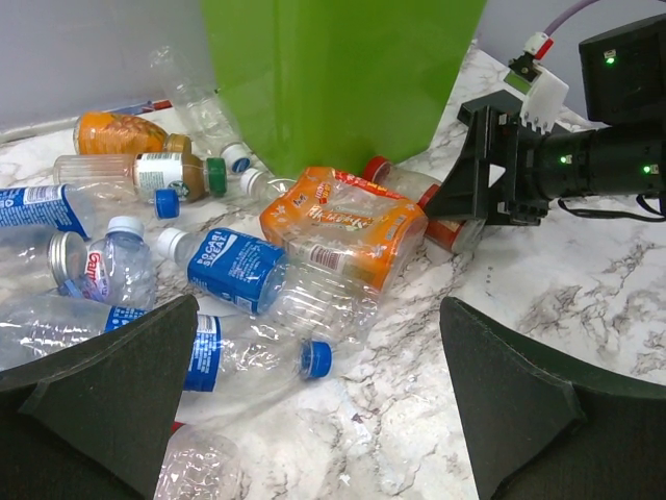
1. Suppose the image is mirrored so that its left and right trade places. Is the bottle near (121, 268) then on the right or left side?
right
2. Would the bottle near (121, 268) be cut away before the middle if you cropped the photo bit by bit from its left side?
yes
